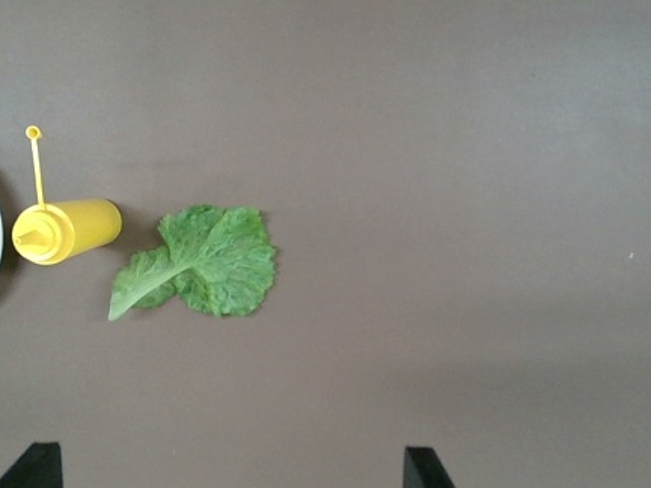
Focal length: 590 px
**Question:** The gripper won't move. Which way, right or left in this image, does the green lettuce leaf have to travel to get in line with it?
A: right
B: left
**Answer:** A

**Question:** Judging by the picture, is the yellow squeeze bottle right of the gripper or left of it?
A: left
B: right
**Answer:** A

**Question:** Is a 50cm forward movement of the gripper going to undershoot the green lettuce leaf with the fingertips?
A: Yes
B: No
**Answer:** B

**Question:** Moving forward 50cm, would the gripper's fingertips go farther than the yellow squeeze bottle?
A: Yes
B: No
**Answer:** A

